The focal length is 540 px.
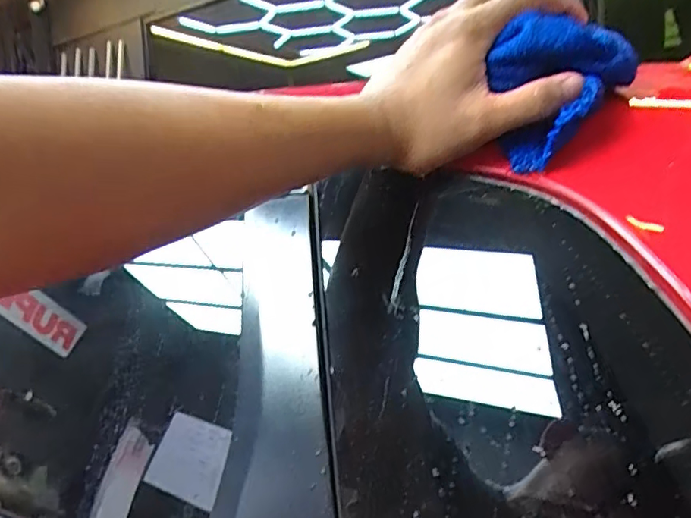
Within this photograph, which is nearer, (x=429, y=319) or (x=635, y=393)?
(x=635, y=393)

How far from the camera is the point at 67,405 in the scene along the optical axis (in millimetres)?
1781

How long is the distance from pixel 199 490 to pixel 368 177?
263 mm

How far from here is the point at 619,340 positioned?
0.879ft

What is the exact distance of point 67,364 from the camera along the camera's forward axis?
183.3 centimetres

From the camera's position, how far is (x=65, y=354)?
182.7 centimetres

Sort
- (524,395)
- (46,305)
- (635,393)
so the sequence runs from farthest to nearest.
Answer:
1. (46,305)
2. (524,395)
3. (635,393)

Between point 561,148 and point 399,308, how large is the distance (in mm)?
135

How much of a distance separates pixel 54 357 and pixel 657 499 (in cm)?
197.0

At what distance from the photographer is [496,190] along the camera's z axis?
0.333 metres

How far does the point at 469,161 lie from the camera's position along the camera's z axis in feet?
1.112

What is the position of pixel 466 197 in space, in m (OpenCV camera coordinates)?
(0.075, -0.038, 0.333)

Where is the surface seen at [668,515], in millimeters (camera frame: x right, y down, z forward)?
(143, 114, 238)

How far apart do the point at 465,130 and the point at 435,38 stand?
6.6 cm

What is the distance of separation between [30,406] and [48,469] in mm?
205

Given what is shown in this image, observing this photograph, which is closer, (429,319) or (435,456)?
(435,456)

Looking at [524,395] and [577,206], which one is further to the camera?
[524,395]

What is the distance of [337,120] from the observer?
0.308 m

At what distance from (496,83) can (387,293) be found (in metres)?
0.144

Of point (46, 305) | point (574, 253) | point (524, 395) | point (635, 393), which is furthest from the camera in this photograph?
point (46, 305)

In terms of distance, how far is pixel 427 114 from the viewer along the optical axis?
0.323 m

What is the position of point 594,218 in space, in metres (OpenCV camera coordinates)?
(0.140, -0.023, 0.304)

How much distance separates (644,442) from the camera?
0.826ft
